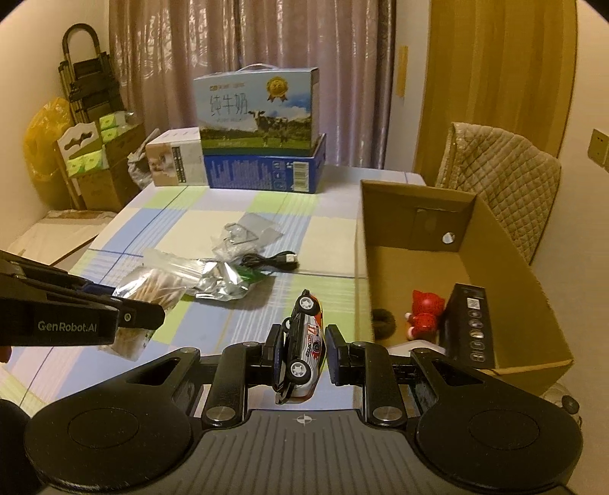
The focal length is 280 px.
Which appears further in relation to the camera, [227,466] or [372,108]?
[372,108]

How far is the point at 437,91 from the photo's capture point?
0.596 m

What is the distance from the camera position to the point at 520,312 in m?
0.274

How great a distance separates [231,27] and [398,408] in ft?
5.705

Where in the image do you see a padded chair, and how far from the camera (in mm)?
[502, 178], 645 mm

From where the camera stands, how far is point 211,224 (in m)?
0.572

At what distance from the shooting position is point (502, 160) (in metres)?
0.618

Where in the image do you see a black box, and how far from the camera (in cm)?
[470, 324], 27.2 cm

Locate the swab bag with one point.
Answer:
(152, 284)

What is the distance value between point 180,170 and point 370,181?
1.677 ft

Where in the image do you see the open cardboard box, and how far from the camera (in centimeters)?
(380, 236), 49.2 centimeters

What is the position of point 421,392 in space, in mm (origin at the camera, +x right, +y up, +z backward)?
(34, -37, -72)

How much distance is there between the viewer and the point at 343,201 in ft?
2.074

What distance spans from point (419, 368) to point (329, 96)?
5.207ft

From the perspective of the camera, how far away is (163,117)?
5.086 feet

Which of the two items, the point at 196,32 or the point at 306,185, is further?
the point at 196,32

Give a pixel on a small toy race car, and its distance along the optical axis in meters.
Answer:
[304, 344], 0.121 meters

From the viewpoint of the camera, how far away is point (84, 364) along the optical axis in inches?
12.05

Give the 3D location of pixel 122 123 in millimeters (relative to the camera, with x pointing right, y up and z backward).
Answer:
(-1013, 785, -1211)

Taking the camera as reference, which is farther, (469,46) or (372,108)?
(372,108)

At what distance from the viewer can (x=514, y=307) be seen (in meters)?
0.289

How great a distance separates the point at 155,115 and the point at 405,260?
6.142ft
